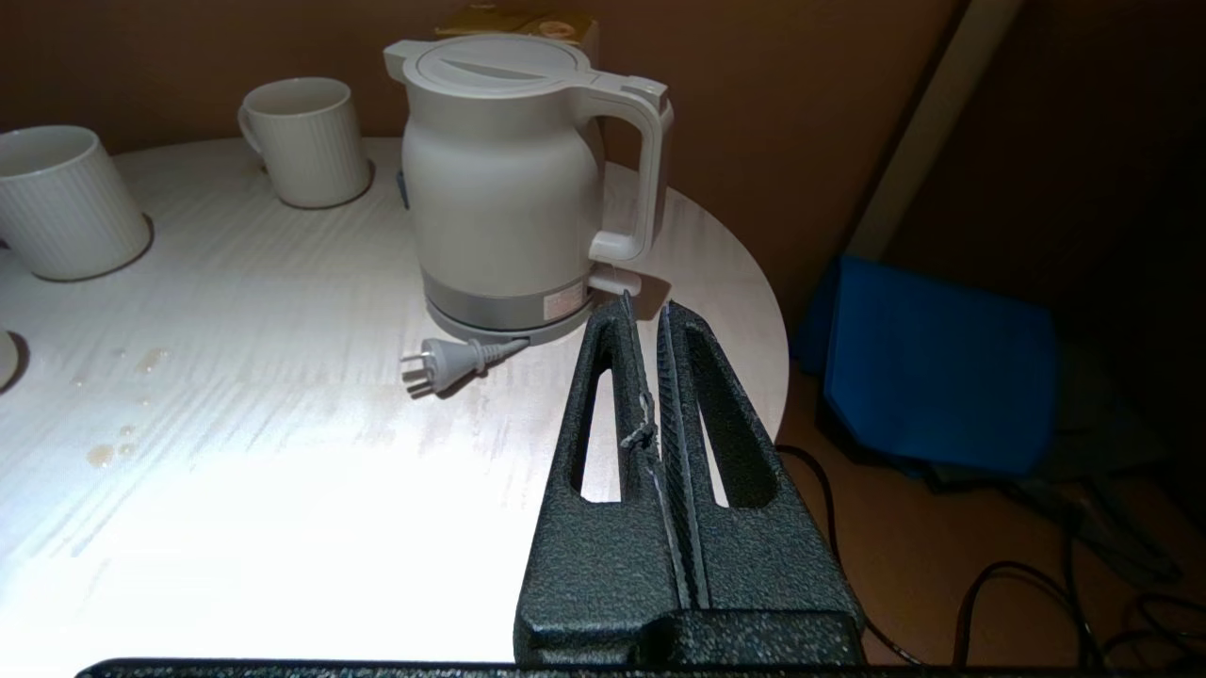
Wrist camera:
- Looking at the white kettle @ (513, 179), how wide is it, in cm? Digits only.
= 17.1
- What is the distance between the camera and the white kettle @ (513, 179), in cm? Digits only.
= 36.1
